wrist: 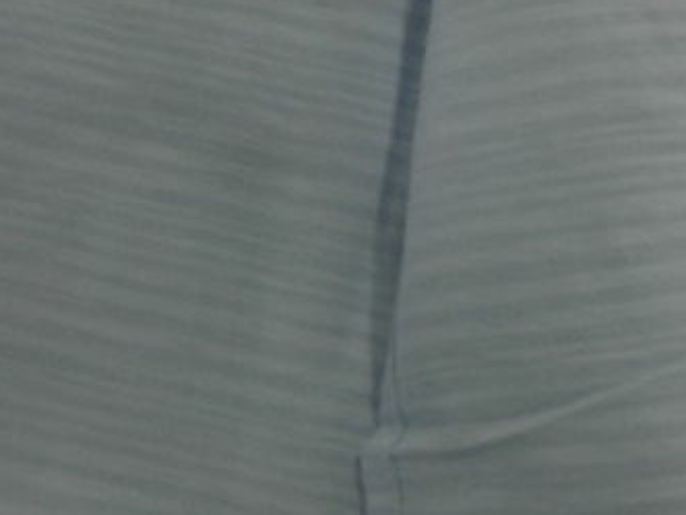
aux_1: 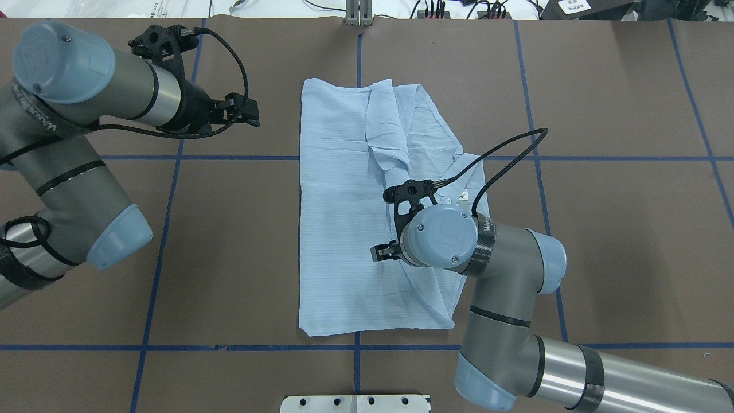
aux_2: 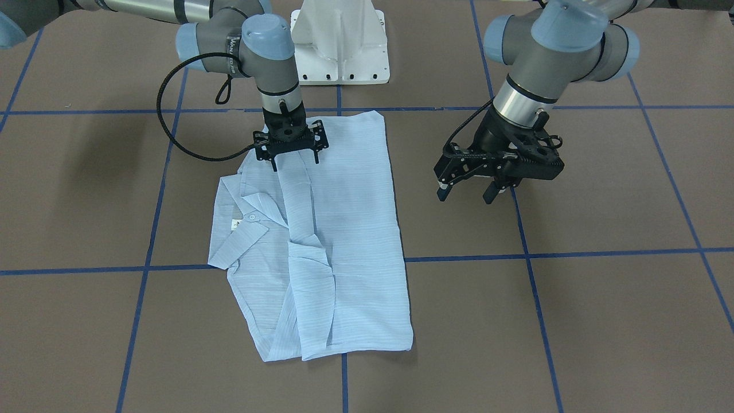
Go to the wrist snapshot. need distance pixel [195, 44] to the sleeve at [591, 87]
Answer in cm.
7.9 cm

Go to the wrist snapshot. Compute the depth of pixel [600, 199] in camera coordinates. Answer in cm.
16.2 cm

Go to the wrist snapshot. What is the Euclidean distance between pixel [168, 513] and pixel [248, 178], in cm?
6.3 cm

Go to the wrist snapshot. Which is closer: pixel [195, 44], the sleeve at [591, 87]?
The sleeve at [591, 87]

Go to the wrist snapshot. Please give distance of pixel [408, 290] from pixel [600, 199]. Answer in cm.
3.8 cm

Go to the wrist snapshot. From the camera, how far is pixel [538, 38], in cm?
16.8 cm

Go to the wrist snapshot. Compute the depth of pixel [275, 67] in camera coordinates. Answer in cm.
18.9 cm

